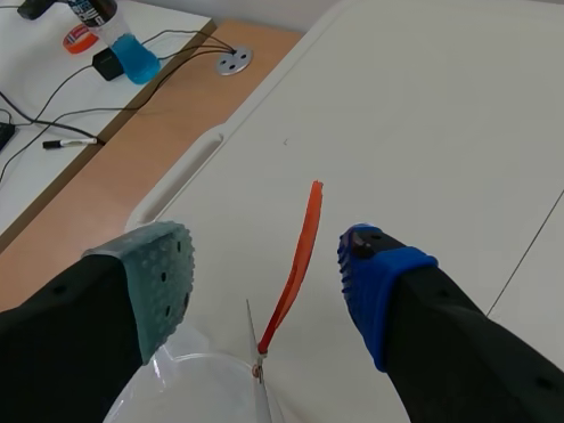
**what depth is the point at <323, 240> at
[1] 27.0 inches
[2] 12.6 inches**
[2] 12.6 inches

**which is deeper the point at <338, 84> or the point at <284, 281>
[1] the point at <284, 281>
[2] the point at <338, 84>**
[2] the point at <338, 84>

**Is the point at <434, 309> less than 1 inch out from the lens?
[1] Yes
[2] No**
[2] No

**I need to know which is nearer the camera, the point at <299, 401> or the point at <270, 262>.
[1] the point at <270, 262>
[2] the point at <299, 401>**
[2] the point at <299, 401>

